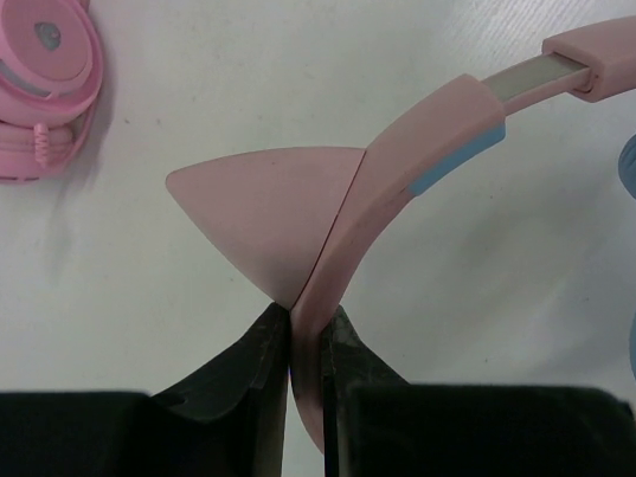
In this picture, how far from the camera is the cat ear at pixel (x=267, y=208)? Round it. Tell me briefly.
Maybe 12 cm.
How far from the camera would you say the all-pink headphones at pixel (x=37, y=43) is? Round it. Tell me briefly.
29 cm from the camera.
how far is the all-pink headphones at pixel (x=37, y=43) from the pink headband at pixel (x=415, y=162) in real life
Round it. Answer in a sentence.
My estimate is 28 cm.
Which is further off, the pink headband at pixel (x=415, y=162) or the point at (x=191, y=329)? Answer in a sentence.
That's the point at (x=191, y=329).
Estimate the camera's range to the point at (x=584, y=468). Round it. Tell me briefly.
3 cm from the camera.
